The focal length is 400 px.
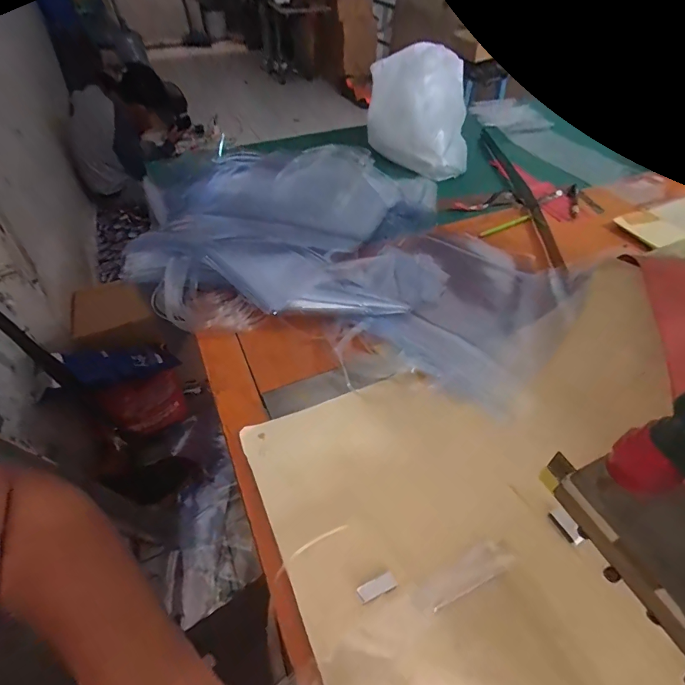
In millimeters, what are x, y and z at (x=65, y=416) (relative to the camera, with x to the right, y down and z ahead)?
(-723, 193, 1034)

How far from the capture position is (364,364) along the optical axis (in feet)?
1.575

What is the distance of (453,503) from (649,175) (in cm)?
89.9

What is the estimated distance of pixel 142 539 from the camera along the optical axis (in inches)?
43.30

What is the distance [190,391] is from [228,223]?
90.2 centimetres

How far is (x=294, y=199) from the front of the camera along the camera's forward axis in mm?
710

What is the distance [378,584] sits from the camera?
32.0cm

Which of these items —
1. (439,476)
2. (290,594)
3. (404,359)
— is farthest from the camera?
(404,359)

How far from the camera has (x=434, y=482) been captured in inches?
16.20

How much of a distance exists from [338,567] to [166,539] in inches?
39.02

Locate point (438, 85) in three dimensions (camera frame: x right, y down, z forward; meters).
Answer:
(0.199, -0.533, 0.820)

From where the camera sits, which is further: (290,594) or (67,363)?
(67,363)

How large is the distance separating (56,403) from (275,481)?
0.905 meters

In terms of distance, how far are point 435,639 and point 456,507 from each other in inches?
4.93

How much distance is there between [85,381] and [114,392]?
8.4 cm

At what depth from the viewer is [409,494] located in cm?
40.6

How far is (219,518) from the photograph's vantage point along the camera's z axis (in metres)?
1.131

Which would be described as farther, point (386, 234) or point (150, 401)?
point (150, 401)

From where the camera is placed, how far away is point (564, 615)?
1.021 feet

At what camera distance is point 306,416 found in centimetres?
44.0

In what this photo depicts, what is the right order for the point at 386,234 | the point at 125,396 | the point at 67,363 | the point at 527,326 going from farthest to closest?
the point at 125,396
the point at 67,363
the point at 386,234
the point at 527,326

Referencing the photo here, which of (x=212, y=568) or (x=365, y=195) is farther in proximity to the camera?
(x=212, y=568)

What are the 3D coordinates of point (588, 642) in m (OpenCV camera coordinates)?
(0.186, 0.227, 0.299)
